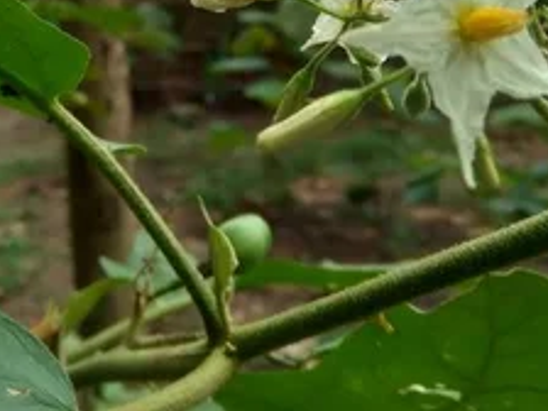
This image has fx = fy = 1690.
The white flower @ (470, 28) to the green stem @ (143, 216), how far in millimeters? 46 mm
The surface at (370, 358) to the surface at (492, 299), how far in millimeters? 16 mm
The surface at (422, 292) to the surface at (475, 368), how far in millimeters? 13 mm
